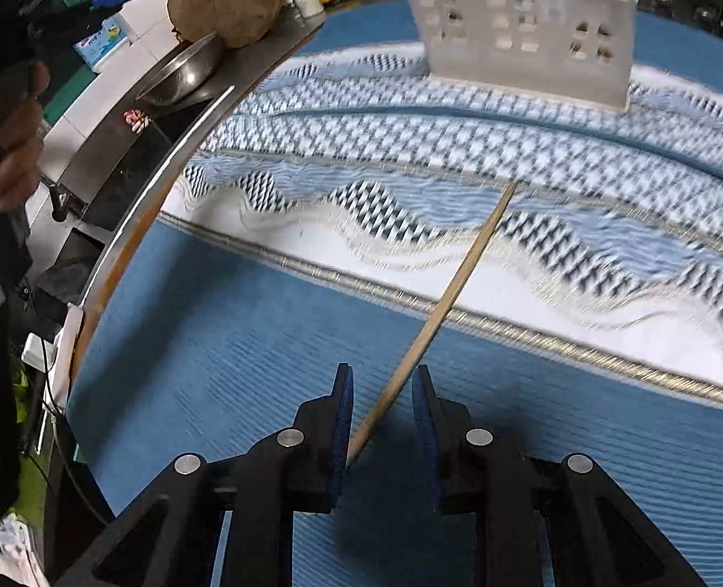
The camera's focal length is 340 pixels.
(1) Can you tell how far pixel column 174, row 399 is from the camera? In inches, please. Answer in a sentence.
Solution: Along the camera's viewing axis, pixel column 174, row 399 is 9.2 inches out.
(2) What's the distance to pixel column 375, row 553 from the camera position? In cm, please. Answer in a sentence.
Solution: The camera is separated from pixel column 375, row 553 by 14.0 centimeters.
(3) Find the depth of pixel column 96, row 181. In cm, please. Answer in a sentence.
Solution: Pixel column 96, row 181 has a depth from the camera of 64.4 centimeters.
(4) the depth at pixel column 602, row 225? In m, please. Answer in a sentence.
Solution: Seen from the camera, pixel column 602, row 225 lies at a depth of 0.165 meters.
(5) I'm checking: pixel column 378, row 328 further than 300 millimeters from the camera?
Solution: No
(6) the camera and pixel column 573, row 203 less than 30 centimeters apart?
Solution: Yes
